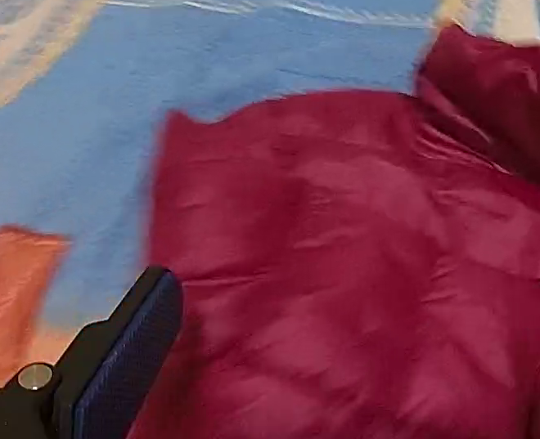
true distance the surface at (123, 273) to the surface at (111, 271): 0.6 centimetres
Distance (the surface at (234, 51), the surface at (518, 244)): 21.7 centimetres
est. distance the surface at (501, 120) to the surface at (353, 213): 8.2 centimetres
camera-to-surface at (123, 273) distance: 23.3 centimetres
the surface at (240, 309) z-depth: 17.2 centimetres
more distant of the surface at (353, 213) / the surface at (234, 51): The surface at (234, 51)
